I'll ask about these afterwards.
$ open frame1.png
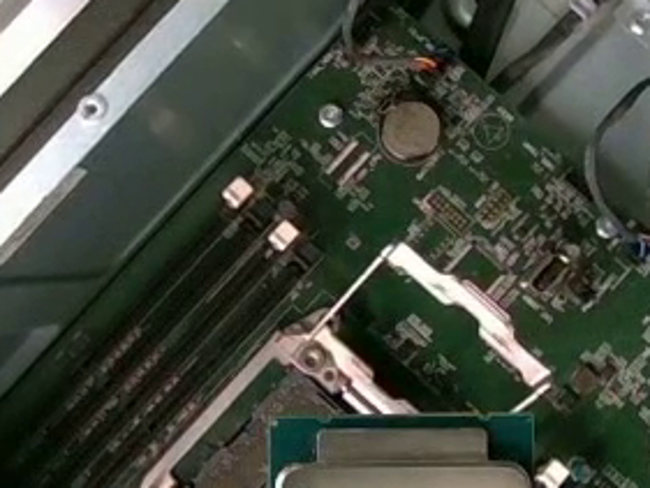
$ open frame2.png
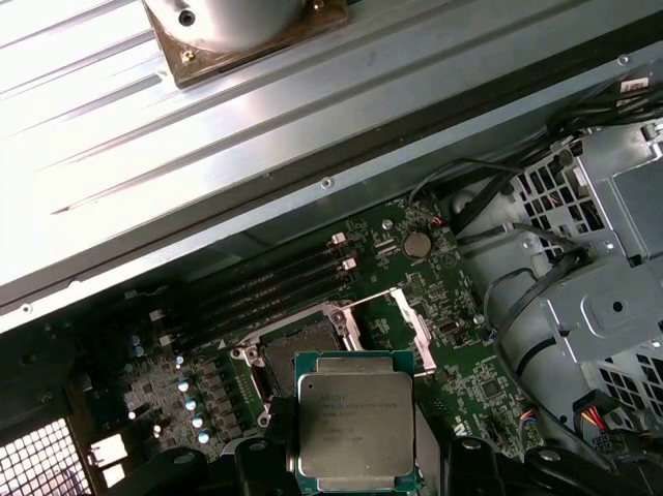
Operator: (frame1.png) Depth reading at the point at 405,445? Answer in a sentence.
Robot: It's roughly 15.8 cm from the lens.
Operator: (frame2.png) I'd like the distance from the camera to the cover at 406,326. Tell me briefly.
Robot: 31.5 cm from the camera.
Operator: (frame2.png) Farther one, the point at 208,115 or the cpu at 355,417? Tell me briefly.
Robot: Probably the point at 208,115.
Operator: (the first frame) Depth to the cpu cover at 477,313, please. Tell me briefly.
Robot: Approximately 30.9 cm.
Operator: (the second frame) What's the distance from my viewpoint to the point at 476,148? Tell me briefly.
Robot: Depth: 27.5 cm.
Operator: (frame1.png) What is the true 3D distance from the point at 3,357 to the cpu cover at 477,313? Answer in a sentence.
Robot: That's roughly 15.7 cm.
